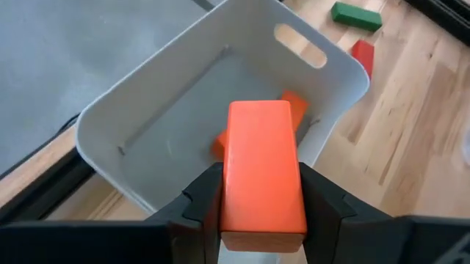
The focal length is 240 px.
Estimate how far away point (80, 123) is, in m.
0.13
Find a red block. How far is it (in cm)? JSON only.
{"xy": [362, 53], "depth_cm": 31.3}
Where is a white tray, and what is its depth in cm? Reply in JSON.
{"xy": [147, 110], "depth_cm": 19.4}
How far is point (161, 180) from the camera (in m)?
0.20
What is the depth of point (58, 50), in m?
1.15
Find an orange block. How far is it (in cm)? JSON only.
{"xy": [261, 165], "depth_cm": 9.5}
